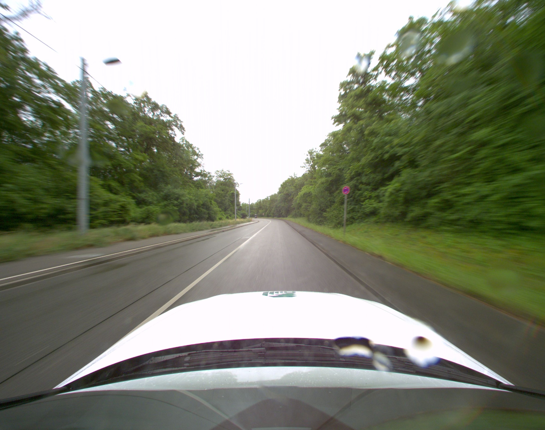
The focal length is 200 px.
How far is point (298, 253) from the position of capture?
7984 millimetres

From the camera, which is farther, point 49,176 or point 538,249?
point 49,176

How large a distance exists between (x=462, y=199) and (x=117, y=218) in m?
21.3

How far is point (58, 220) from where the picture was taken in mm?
12623

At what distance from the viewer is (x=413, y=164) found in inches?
539

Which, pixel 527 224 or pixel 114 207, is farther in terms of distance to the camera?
pixel 114 207

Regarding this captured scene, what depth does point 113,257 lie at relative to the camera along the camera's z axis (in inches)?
281

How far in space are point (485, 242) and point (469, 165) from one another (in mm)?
3014

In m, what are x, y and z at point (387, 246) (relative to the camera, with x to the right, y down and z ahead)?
(3.51, 1.03, 6.45)

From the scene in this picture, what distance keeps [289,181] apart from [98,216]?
60433 millimetres

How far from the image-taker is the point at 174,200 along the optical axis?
2278cm

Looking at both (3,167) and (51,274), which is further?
(3,167)

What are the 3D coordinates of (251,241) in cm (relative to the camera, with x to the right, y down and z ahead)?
(-147, 164, 1228)

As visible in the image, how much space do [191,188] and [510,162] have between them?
32.8 m

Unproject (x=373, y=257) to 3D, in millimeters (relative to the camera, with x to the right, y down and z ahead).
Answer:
(3095, 1374, 6472)

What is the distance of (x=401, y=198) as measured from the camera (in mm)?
10557

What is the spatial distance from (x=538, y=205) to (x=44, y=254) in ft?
49.8

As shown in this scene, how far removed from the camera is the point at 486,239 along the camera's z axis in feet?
20.8

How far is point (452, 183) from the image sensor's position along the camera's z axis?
316 inches

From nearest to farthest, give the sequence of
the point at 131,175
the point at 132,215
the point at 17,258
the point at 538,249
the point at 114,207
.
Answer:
1. the point at 538,249
2. the point at 17,258
3. the point at 114,207
4. the point at 132,215
5. the point at 131,175

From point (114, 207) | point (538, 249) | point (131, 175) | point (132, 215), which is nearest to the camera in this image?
point (538, 249)

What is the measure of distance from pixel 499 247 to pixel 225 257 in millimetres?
8328

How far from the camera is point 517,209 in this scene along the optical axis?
566 cm
